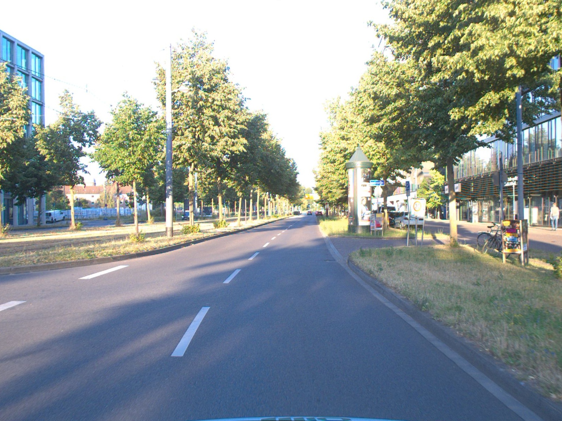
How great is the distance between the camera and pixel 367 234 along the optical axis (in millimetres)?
31754

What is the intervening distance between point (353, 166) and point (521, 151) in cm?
2039

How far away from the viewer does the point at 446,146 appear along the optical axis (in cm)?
1949

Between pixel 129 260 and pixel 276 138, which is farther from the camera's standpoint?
pixel 276 138

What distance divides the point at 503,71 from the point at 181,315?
23.7ft

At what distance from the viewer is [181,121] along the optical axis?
102 feet

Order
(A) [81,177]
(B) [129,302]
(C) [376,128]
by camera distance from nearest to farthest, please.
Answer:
(B) [129,302] < (C) [376,128] < (A) [81,177]

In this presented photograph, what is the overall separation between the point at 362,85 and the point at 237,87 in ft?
45.1

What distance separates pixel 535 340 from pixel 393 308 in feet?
11.5

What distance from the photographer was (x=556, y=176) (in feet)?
141

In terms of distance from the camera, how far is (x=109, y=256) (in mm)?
16112

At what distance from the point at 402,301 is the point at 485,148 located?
1089 cm

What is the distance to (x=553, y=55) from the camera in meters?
10.5

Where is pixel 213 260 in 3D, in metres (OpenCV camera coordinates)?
(-2.05, 1.47, 17.33)

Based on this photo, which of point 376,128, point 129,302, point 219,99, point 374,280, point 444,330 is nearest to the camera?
point 444,330

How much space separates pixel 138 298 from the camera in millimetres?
9668

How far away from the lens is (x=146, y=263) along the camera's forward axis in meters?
16.1

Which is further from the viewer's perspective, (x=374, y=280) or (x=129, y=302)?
(x=374, y=280)

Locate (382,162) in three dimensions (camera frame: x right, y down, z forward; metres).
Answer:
(6.88, -3.09, 38.49)

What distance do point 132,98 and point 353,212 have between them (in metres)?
17.7

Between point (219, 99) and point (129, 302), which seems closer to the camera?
point (129, 302)

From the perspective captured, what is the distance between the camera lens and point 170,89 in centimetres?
2654

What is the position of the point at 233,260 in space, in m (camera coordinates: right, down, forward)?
(-1.47, 1.47, 17.46)
